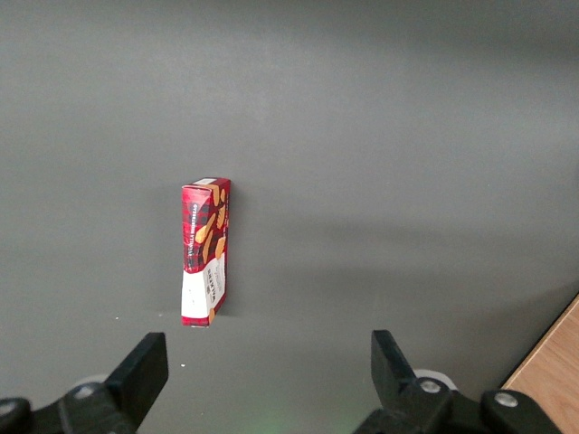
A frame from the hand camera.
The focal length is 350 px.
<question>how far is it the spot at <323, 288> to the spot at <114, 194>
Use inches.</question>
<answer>Roughly 14.1 inches</answer>
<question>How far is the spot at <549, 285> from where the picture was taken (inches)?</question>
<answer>Roughly 22.4 inches</answer>
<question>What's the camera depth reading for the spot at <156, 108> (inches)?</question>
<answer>Roughly 19.8 inches</answer>
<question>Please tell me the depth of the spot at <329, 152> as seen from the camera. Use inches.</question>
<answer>Roughly 20.4 inches</answer>
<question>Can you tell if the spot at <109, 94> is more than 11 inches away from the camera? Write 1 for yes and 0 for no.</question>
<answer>1</answer>
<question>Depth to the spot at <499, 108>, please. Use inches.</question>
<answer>Roughly 19.7 inches</answer>
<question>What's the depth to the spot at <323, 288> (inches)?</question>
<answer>Roughly 22.7 inches</answer>
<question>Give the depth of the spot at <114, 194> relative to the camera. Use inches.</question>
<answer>Roughly 21.0 inches</answer>
